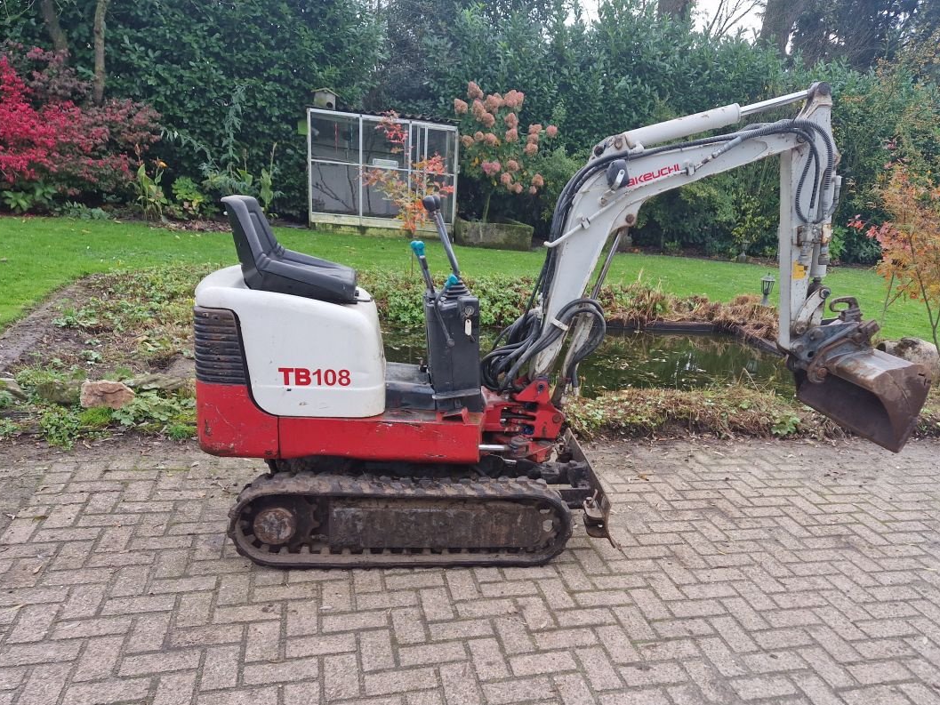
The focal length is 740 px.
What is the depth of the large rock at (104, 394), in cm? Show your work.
Opposite edges: (80, 393), (135, 395)
Physical size ≈ 38.0 cm
Size in pixels = √((135 − 80)² + (395 − 393)²) = 55 px
Depth = focal length × physical size / size in pixels = 740 × 38.0 / 55 = 511.3 cm
